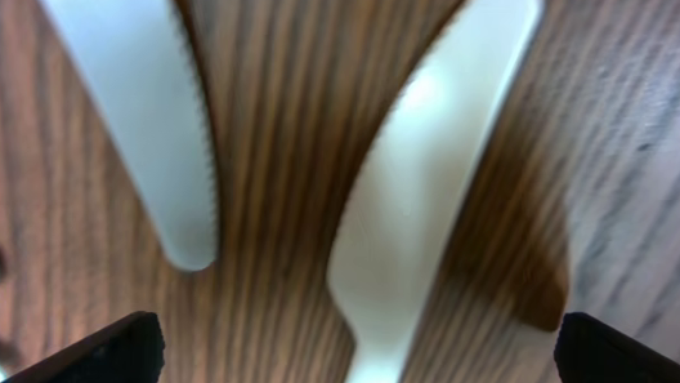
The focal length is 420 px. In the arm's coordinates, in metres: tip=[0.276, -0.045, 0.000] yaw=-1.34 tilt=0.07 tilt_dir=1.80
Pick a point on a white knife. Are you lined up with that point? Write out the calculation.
White knife: at (428, 185)
Going straight down, the gripper lands at: (355, 307)
Offset right in the image: about 0.015 m
Offset up in the image: about 0.034 m
Image right, in the arm's axes = (cos(yaw), sin(yaw)) = (cos(-1.34), sin(-1.34)) = (0.229, -0.973)
Image up, in the arm's axes = (-sin(yaw), cos(yaw)) = (0.973, 0.229)
Move = offset right * image right + offset up * image up = 0.015 * (0.229, -0.973) + 0.034 * (0.973, 0.229) = (0.037, -0.007) m
New position = tip + move = (0.276, -0.045) + (0.037, -0.007) = (0.313, -0.052) m
Distance to move = sqrt(0.037^2 + (-0.007)^2) = 0.038 m
Lined up (within 0.02 m)? 0.038 >= 0.02, so no
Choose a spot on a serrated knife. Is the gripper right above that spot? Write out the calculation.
Serrated knife: at (138, 94)
Going straight down, the gripper lands at: (355, 307)
Offset right in the image: about -0.045 m
Offset up in the image: about 0.052 m
Image right, in the arm's axes = (cos(yaw), sin(yaw)) = (cos(-1.34), sin(-1.34)) = (0.229, -0.973)
Image up, in the arm's axes = (-sin(yaw), cos(yaw)) = (0.973, 0.229)
Move = offset right * image right + offset up * image up = -0.045 * (0.229, -0.973) + 0.052 * (0.973, 0.229) = (0.040, 0.056) m
New position = tip + move = (0.276, -0.045) + (0.040, 0.056) = (0.316, 0.011) m
Distance to move = sqrt(0.040^2 + 0.056^2) = 0.069 m
Lined up (within 0.02 m)? 0.069 >= 0.02, so no
